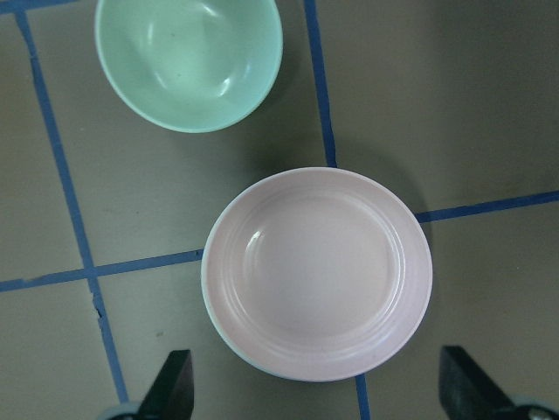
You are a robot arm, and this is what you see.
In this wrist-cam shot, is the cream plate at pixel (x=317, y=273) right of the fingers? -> yes
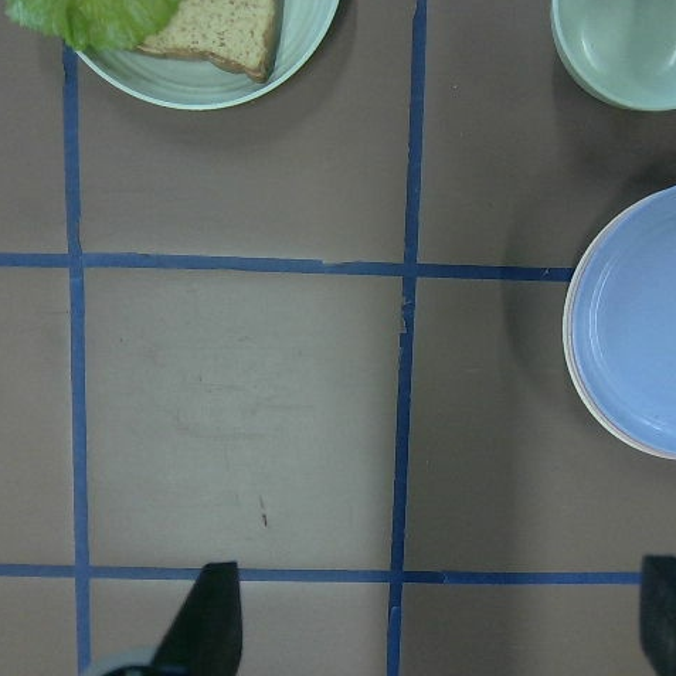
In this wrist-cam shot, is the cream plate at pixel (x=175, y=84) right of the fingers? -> no
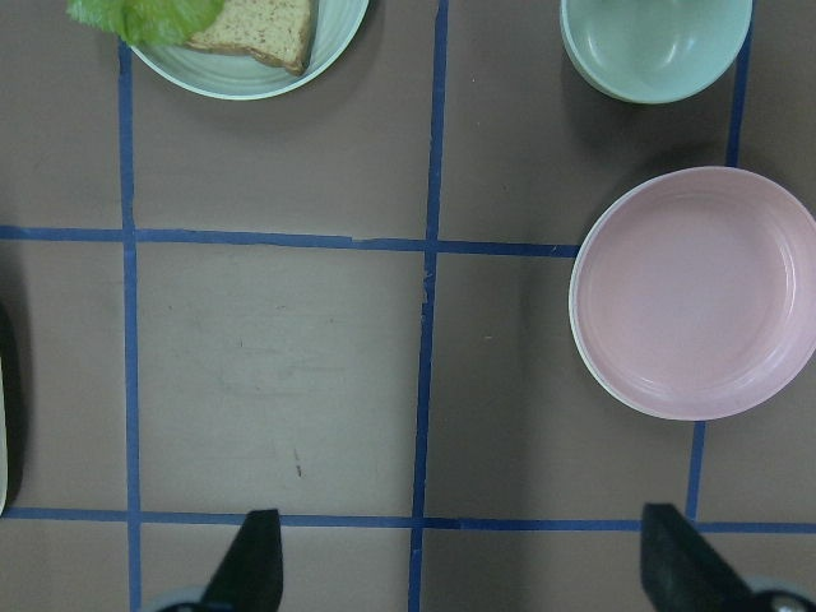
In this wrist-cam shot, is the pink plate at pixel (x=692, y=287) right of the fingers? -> yes
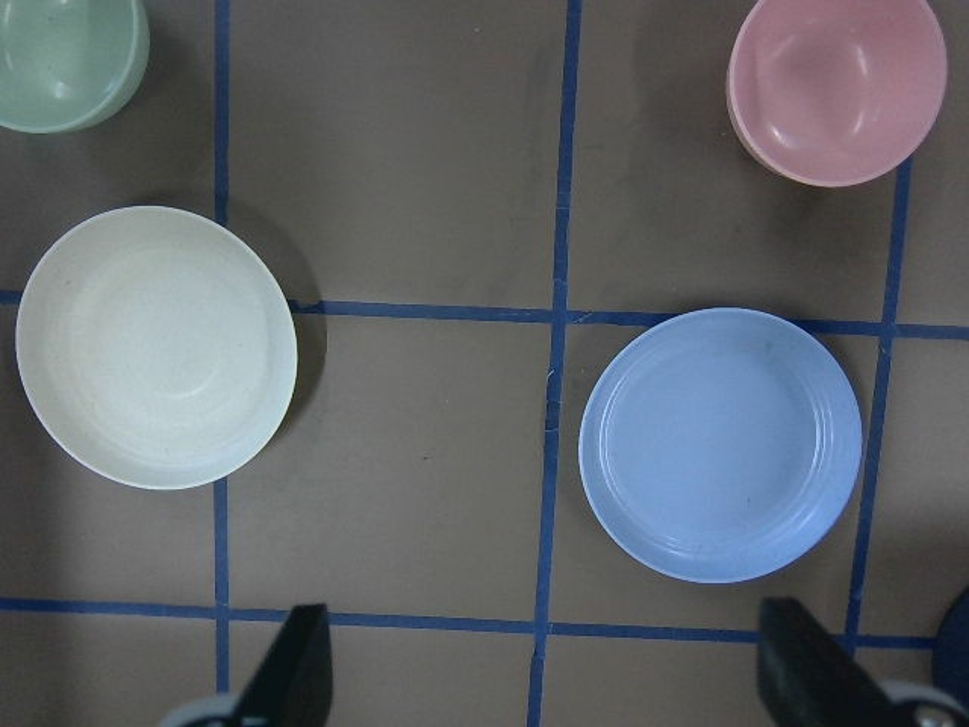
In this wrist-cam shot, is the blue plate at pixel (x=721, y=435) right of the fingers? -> yes
